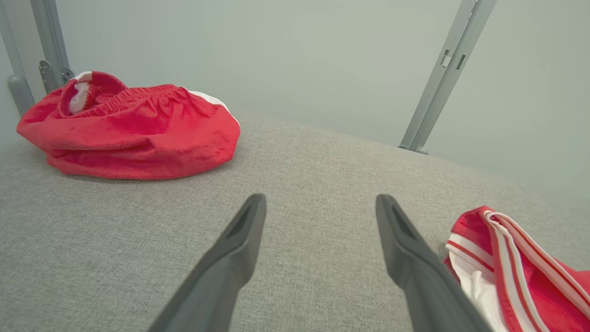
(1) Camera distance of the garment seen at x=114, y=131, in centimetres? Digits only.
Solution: 25.2
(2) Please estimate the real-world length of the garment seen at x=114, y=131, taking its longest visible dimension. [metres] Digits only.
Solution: 0.222
